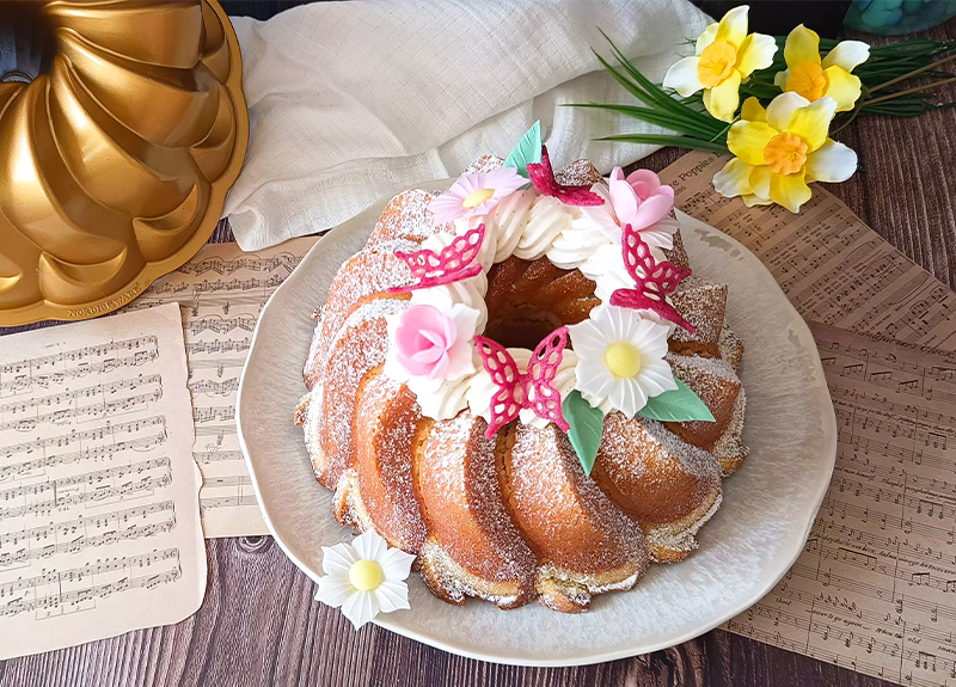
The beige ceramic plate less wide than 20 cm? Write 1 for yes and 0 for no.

0

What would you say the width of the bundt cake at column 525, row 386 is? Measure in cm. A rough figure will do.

It's about 21 cm across.

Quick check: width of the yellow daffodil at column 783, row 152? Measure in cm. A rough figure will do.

I'd estimate 7 cm.

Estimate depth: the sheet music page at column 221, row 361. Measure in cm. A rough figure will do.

It's 75 cm away.

